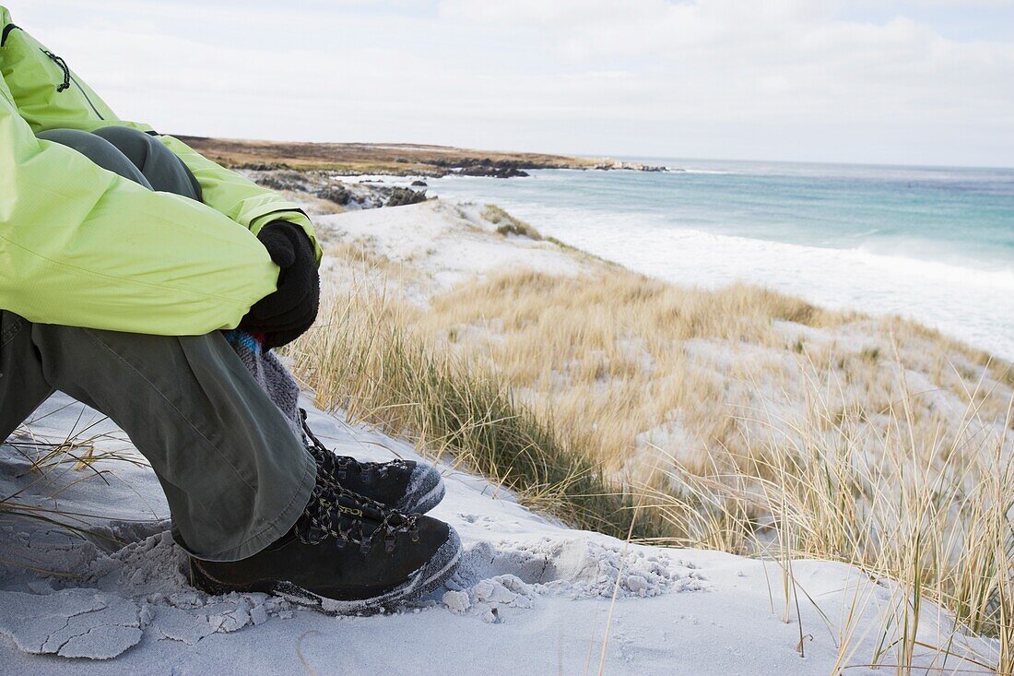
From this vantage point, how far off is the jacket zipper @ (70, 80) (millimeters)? 1227 millimeters
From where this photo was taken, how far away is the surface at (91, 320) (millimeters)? 909 millimeters
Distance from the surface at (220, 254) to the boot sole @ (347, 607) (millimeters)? 407 millimeters
